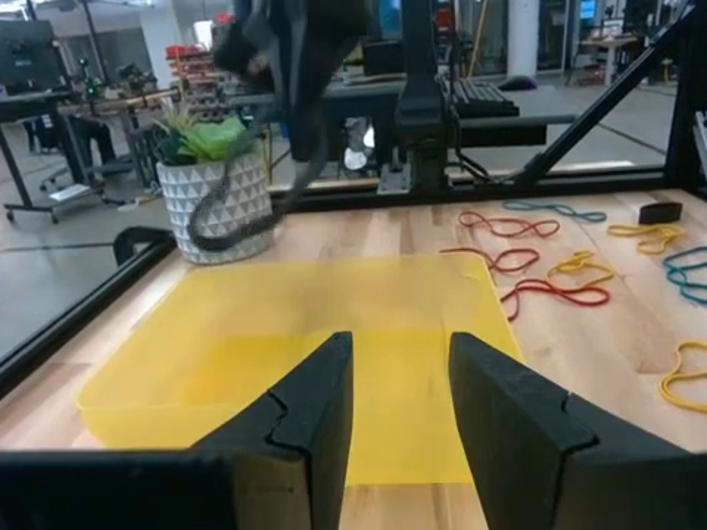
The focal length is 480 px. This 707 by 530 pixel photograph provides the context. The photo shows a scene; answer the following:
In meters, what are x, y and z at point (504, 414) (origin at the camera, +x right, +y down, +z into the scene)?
(0.024, 0.023, 0.074)

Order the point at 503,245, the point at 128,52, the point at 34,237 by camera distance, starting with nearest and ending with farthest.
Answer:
the point at 503,245
the point at 34,237
the point at 128,52

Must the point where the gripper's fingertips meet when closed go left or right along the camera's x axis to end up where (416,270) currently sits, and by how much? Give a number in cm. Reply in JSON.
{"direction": "right", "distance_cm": 4.2}

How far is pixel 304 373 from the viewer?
0.082m

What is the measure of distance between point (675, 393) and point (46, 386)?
0.478 m

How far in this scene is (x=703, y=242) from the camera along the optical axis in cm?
50.1

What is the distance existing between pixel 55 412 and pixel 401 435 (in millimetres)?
270

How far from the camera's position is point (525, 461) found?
6.8cm

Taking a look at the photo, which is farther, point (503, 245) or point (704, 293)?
point (503, 245)

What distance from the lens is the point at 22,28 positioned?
7.821 feet

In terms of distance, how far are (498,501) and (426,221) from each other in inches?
22.00

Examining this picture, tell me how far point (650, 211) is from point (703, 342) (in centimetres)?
24.4

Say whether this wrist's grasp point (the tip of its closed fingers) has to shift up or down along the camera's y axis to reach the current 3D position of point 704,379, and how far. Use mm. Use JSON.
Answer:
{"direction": "down", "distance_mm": 60}

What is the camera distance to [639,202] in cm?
60.9

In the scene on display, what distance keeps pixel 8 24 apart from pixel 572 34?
3.593m

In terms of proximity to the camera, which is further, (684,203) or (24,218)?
(24,218)

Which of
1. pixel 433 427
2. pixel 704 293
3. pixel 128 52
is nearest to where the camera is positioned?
pixel 433 427

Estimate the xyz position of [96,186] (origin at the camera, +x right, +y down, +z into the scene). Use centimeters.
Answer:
(-154.4, -47.3, 287.0)

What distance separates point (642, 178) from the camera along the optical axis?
660mm

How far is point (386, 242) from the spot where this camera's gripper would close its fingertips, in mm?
477

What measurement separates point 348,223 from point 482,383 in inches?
22.32

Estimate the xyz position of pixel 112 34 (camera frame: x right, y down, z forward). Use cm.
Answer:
(-165.6, -158.5, 328.4)

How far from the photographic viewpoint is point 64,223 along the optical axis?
2.599 m

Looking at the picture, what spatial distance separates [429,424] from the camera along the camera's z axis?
0.855 feet

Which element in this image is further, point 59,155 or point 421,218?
point 59,155

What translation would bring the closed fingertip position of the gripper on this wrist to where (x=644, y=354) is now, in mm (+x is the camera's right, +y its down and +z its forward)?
(212, 48, 250)

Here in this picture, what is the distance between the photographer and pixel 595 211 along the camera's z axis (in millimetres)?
601
